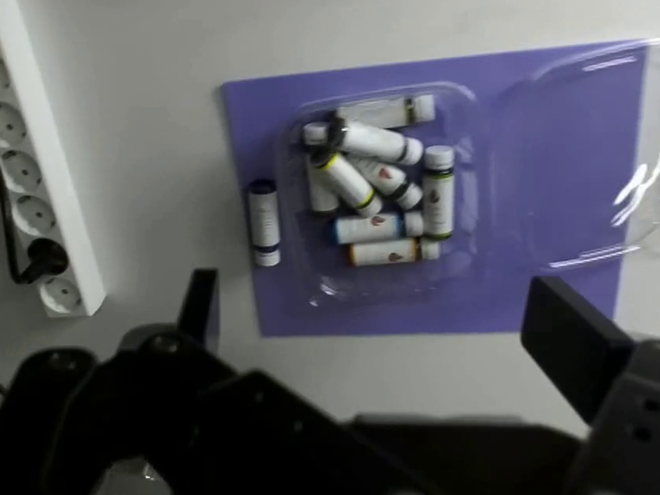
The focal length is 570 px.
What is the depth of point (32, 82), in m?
0.493
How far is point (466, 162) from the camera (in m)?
0.483
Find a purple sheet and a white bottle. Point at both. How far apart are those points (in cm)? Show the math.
Purple sheet: pixel (562, 130), depth ≈ 46.2 cm
White bottle: pixel (440, 156), depth ≈ 46.2 cm
Offset across the image ≈ 10.0 cm
Depth offset = 46.2 - 46.2 = 0.0 cm
Straight-line distance = √(offset across the image² + depth offset²) = √(10.0² + 0.0²) = 10.0 cm
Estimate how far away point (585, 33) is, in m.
0.429
